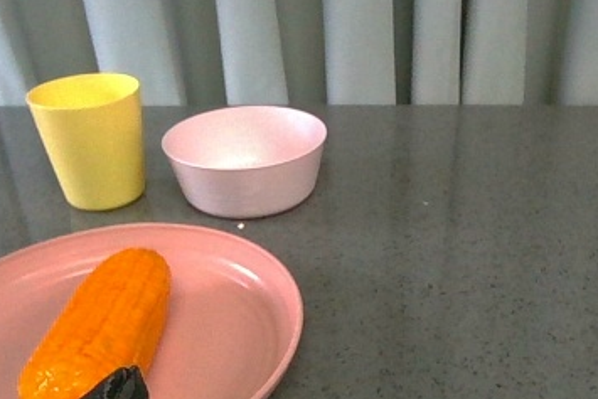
Consider two claims. First: the corn is farther from the lens than the cup. Second: the cup is farther from the lens than the corn. Which one is correct, the first claim or the second claim?
the second claim
If detections are sorted by top-left-origin y in ascending order, which comes first, the cup or the corn?
the cup
